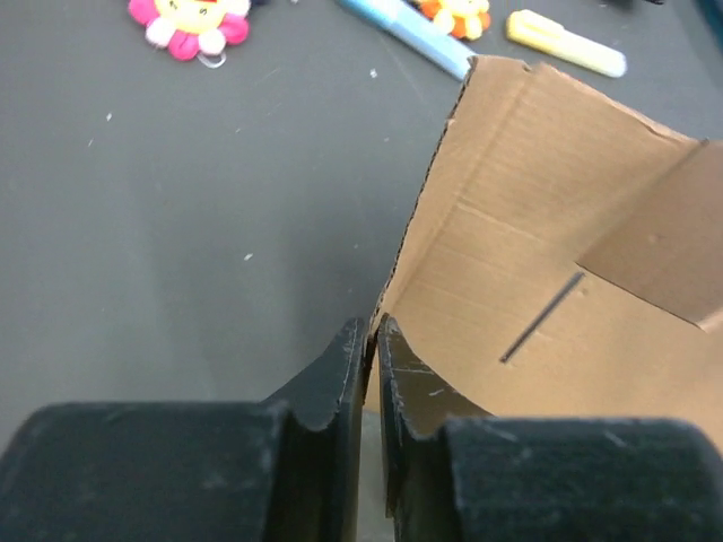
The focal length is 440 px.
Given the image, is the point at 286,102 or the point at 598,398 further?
the point at 286,102

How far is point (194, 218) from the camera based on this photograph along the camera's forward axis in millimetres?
237

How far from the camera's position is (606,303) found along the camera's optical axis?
18.8 cm

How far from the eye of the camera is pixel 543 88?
144 millimetres

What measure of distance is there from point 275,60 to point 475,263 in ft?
0.636

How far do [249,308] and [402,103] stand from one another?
177mm

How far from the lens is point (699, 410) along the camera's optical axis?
0.647 ft

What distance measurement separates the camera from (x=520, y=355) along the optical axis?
20.6 centimetres

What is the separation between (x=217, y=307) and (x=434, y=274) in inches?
4.54

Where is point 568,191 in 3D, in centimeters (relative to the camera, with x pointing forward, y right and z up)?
(16.5, 7.6, 3.0)

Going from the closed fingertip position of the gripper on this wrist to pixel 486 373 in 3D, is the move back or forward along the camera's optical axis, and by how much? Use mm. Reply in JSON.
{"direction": "forward", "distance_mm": 62}

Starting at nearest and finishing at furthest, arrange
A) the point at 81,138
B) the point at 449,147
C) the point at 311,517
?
the point at 311,517
the point at 449,147
the point at 81,138

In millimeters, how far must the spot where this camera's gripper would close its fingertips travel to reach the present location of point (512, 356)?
90

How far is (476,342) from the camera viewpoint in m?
0.203

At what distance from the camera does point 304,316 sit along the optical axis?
0.242 meters

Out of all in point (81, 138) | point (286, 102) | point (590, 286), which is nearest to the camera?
point (590, 286)

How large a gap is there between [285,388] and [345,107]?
23.8 centimetres

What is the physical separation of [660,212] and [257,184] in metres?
0.197

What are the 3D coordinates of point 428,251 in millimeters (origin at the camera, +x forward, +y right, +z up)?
(181, 25, 8)

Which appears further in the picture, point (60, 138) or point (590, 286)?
point (60, 138)

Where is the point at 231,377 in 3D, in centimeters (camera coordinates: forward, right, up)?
(22.1, -6.9, -5.3)

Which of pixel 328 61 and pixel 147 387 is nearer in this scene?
pixel 147 387

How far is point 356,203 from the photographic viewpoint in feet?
0.892

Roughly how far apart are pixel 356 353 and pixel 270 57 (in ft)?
0.784

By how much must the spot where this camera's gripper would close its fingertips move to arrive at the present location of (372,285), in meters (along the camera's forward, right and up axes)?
(0.111, 0.002, 0.011)

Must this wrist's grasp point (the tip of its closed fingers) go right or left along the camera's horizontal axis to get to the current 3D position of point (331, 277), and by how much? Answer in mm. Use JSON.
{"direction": "left", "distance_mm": 21}

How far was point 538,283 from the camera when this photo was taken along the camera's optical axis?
7.34 inches
